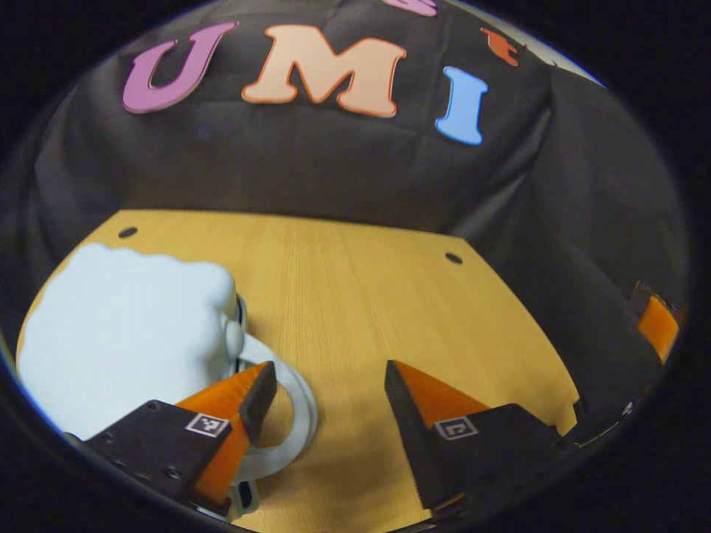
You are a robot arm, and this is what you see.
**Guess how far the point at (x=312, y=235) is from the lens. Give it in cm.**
52.5 cm.

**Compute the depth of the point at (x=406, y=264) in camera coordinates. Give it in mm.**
514 mm.

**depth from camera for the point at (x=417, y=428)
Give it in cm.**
7.2 cm.

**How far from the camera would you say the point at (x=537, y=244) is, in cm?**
74.6 cm.

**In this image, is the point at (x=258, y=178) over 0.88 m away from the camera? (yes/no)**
No.

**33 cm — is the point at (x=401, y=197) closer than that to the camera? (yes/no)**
No.

